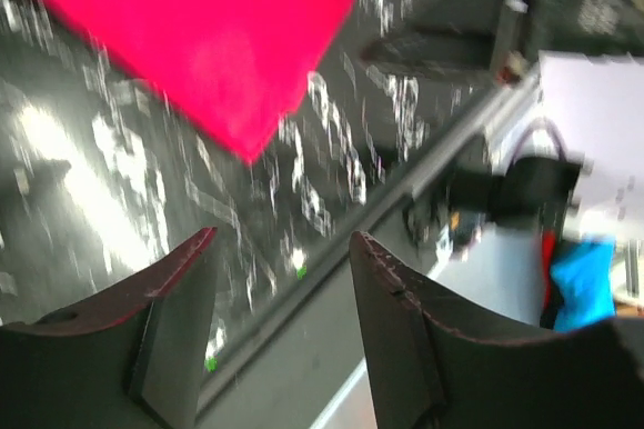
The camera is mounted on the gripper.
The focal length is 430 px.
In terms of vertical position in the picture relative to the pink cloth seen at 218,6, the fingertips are further down.
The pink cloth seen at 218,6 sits 21.5 cm from the gripper's fingertips.
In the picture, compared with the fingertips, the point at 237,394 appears lower.
